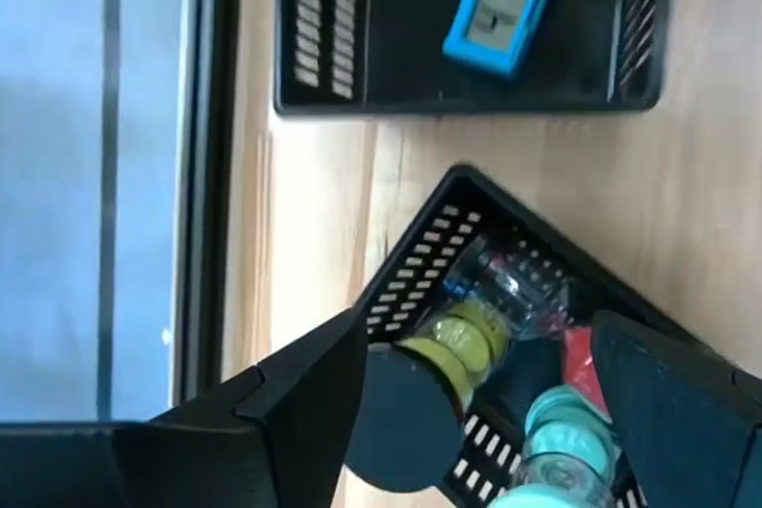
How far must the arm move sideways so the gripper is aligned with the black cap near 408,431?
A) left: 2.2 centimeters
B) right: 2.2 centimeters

A

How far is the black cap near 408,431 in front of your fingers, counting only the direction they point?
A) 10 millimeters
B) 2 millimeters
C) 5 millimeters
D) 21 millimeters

D

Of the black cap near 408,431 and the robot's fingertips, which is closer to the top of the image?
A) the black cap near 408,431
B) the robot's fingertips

B

